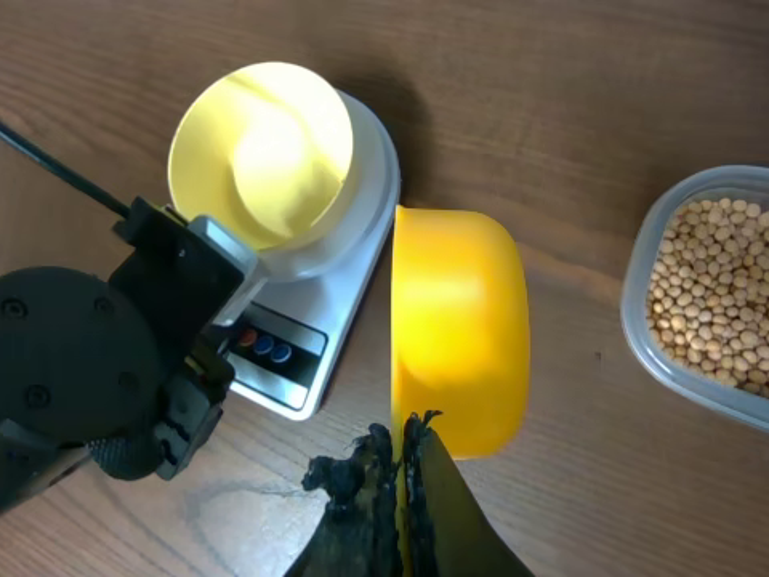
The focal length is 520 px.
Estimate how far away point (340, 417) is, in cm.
35.2
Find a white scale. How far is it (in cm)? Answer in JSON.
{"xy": [300, 313], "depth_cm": 34.9}
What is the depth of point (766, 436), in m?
0.291
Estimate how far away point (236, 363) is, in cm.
35.9
